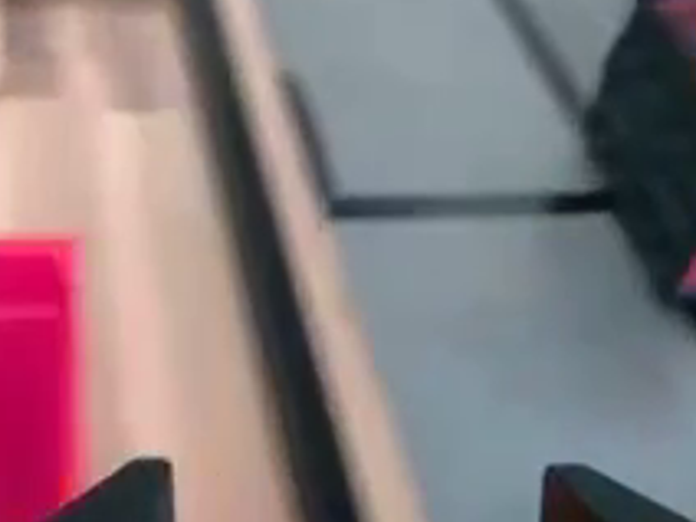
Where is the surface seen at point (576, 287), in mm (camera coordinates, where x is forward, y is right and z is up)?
(2001, 414, -50)

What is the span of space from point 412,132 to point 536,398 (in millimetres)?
719

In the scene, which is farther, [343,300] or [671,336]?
[671,336]

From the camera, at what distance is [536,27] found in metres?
2.665

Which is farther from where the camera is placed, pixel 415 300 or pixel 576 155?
pixel 576 155

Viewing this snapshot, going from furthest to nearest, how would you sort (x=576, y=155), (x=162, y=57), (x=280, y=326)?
(x=576, y=155) > (x=162, y=57) > (x=280, y=326)

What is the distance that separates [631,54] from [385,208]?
54.9cm

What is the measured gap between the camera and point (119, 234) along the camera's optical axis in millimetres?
459

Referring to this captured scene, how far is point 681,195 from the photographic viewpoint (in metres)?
1.922

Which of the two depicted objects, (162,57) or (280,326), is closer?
(280,326)

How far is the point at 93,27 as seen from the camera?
568 mm

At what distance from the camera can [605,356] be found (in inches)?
74.18

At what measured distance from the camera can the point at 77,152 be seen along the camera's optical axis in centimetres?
49.3

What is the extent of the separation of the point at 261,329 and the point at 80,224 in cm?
9.6

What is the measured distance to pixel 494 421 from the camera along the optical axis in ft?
5.689

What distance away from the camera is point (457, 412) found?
68.21 inches

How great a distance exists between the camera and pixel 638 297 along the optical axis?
2.013 m

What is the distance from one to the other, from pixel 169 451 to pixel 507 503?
4.295ft

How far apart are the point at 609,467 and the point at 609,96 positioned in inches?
32.44

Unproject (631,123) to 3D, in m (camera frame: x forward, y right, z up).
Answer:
(2.094, 0.534, 0.259)

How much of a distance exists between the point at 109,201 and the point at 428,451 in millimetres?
1258

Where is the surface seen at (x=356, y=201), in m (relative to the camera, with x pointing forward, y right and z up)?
(2.084, 0.012, 0.112)

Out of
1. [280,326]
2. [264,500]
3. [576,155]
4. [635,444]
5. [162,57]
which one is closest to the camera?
[264,500]
